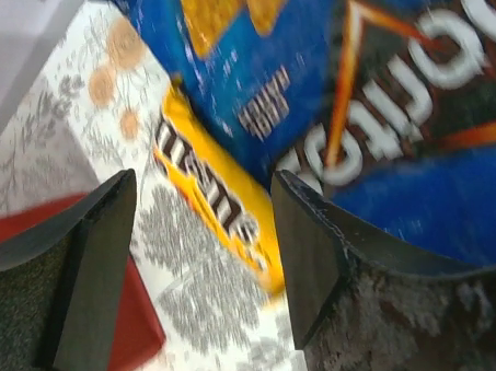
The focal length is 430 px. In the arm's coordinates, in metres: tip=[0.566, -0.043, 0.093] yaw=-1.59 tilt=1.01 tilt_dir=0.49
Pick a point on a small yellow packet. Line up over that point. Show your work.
Small yellow packet: at (229, 199)
Where the gripper would land: (289, 162)
Offset right in the picture ≈ -0.023 m
Offset up in the picture ≈ -0.017 m
Picture right, in the arm's axes = (cos(yaw), sin(yaw)) = (cos(-1.59), sin(-1.59)) = (-0.019, -1.000)
Picture up, in the arm's axes = (-sin(yaw), cos(yaw)) = (1.000, -0.019)
Move = offset right × picture right + offset up × picture up = -0.023 × (-0.019, -1.000) + (-0.017) × (1.000, -0.019) = (-0.017, 0.023) m
Goal = tip + move = (0.566, -0.043) + (-0.017, 0.023) = (0.549, -0.020) m
Length of the move = √((-0.017)² + 0.023²) = 0.029 m
Already lined up (within 0.02 m)? 0.029 ≥ 0.02, so no
